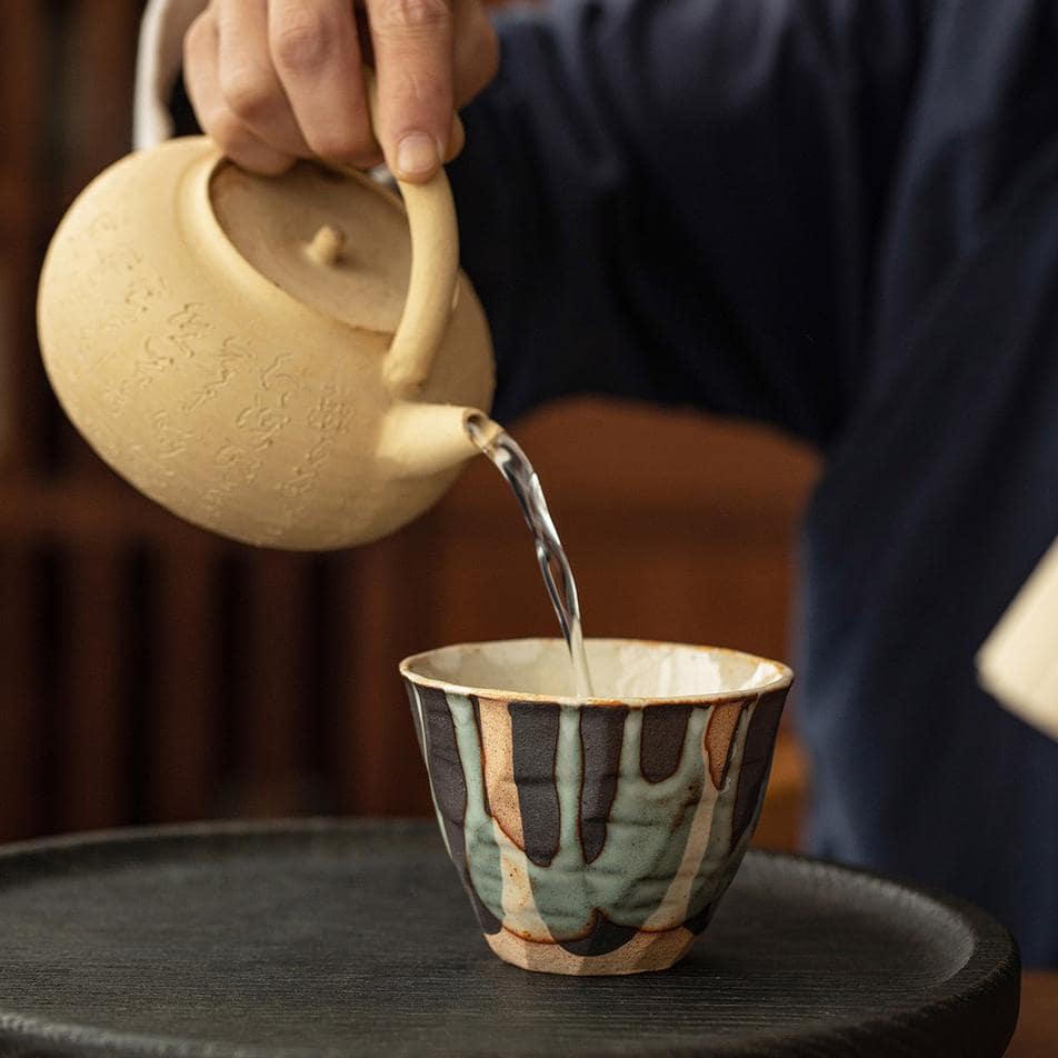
**Estimate how far from the lens the ceramic teapot near (268, 343) is. In millimeters, please.**
552

**Work out how far the cup foot is from the camera's viewpoint. In millimeters, please.**
531

**Estimate the camera's range to the cup rim. In millimeters, please.**
506

**Estimate how far from the lens the spot at pixel (674, 835) is. In millimeters, please.**
522

**How far is the ceramic cup near (594, 789) from me, looking through this camera, in millimeters?**
512

**Tell me how far into the scene the teapot lid sits, measured from the camera. In millimeters, please.**
577

**Quick one: depth of the spot at pixel (159, 287), in millimeters?**
559

**I'd like the distance from the camera to the spot at pixel (272, 526). In millimeters, please.**
575

